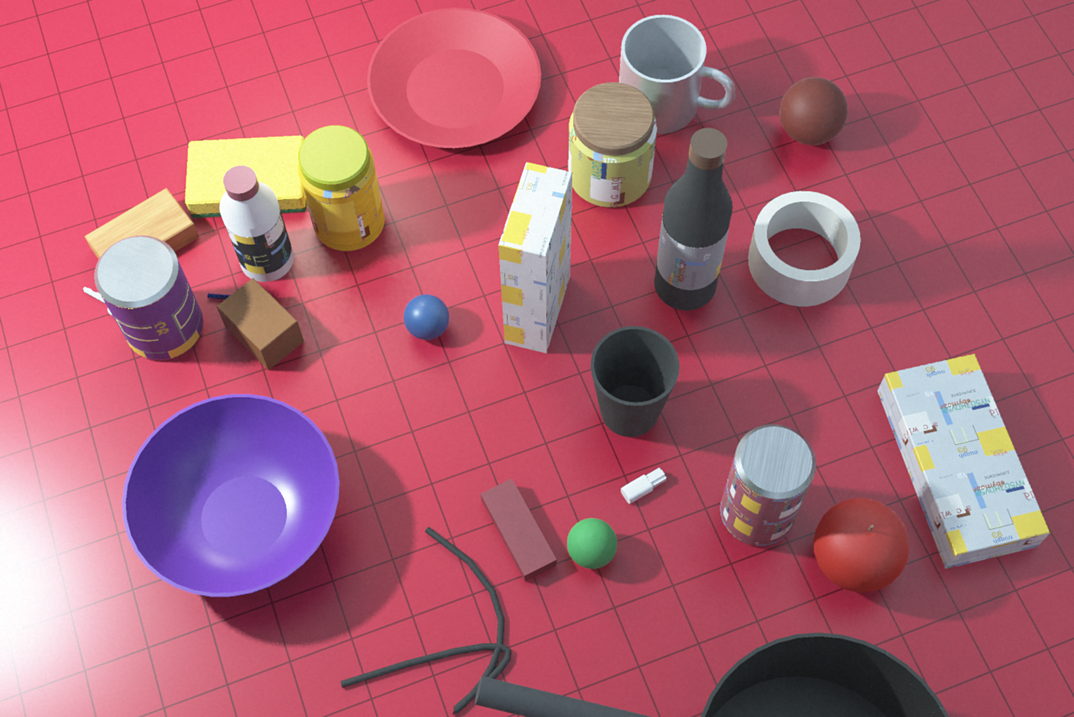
<question>Need depth of the bottle at (255, 225) from the camera. A rough figure will do.</question>
<answer>approximately 4 feet</answer>
<question>0.1 feet wide hole, the bottle at (255, 225) pass or not
Reply YES or NO.</question>
<answer>NO</answer>
